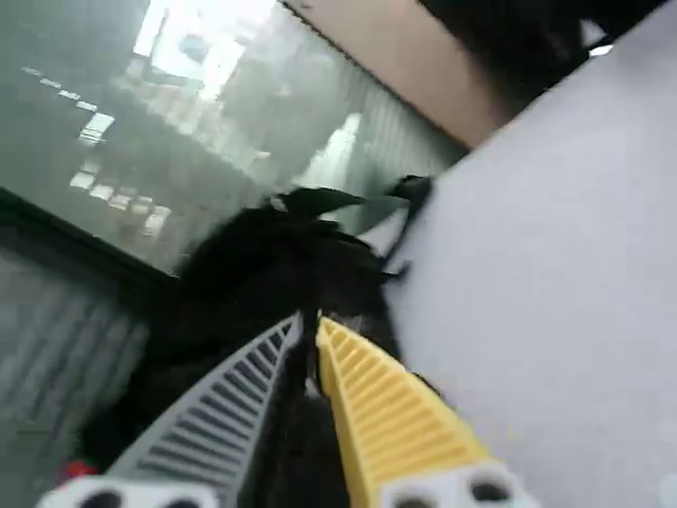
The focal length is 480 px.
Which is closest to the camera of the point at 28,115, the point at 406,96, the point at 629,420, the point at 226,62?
the point at 629,420

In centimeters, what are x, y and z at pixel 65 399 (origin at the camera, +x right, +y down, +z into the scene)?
(-29.5, 15.5, 52.0)

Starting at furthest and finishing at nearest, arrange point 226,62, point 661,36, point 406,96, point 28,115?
point 406,96 > point 226,62 > point 28,115 > point 661,36

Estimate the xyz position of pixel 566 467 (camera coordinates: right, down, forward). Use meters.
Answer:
(0.124, 0.114, 0.258)

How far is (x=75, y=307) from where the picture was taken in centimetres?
56.9

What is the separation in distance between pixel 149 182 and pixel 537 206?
52.6 cm

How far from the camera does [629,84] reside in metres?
0.373

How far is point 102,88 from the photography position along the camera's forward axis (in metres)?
0.698

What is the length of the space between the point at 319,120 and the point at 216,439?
0.913 metres

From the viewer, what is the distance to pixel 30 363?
520mm

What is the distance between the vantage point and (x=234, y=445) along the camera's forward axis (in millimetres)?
90

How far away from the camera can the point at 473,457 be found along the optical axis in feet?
0.280

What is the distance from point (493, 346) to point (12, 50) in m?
0.714

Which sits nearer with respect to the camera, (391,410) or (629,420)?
(391,410)

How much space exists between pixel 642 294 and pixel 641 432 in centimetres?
8.0

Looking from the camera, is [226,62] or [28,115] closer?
[28,115]

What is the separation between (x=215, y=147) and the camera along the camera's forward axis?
30.44 inches

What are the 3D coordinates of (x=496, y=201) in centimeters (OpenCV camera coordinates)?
(14.5, -5.0, 43.2)

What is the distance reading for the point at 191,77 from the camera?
80.1 cm

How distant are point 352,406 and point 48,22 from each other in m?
0.807

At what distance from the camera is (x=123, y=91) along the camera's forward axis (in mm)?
715

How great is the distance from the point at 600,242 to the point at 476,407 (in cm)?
13.9

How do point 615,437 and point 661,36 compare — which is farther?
point 661,36
